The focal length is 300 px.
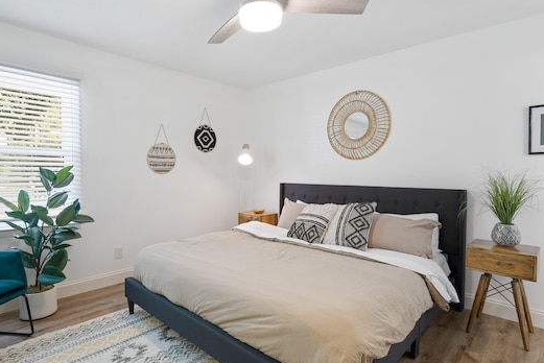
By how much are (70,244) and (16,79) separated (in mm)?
1615

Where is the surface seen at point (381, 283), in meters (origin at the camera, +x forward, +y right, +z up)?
(1.92, 0.68, -0.63)

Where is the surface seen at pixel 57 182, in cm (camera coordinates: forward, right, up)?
(265, -193, 0)

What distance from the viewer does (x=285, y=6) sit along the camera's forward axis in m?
1.91

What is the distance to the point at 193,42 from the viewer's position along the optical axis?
298 cm

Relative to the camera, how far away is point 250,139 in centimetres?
479

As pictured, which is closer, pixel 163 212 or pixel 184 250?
pixel 184 250

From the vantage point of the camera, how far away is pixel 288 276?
1.99 metres

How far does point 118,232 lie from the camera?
3.42 metres

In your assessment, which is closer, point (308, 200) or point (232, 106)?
point (308, 200)

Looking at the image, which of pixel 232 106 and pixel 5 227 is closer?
pixel 5 227

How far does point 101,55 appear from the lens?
322cm

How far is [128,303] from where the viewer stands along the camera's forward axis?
263 centimetres

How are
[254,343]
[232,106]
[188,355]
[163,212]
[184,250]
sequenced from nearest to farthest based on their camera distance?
[254,343] < [188,355] < [184,250] < [163,212] < [232,106]

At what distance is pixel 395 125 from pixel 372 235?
128 cm

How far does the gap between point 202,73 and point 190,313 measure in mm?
3068

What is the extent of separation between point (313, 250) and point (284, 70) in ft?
7.84

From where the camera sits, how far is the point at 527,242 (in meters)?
2.61

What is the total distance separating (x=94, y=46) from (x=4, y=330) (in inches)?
108

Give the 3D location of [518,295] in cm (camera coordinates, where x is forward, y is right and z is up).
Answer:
(234, 185, -86)

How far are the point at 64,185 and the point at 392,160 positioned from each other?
3270mm

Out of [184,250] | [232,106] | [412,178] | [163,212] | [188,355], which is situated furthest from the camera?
[232,106]

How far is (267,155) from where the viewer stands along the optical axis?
4.54 m
